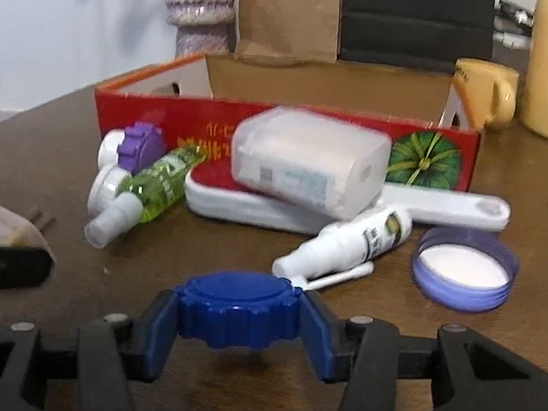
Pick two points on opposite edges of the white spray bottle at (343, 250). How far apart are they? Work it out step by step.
True size ≈ 3.4 cm
Opposite edges: (333, 223), (355, 278)
Apparent size = √((355 - 333)² + (278 - 223)²) = 59 px
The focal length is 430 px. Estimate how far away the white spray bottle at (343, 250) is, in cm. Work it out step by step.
Depth = focal length × true size / apparent size = 430 × 3.4 / 59 = 24.8 cm
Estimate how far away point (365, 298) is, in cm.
22.6
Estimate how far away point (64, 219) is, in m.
0.31
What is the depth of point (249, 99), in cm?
55.6
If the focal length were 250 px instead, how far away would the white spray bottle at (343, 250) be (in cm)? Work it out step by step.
Depth = focal length × true size / apparent size = 250 × 3.4 / 59 = 14.4 cm
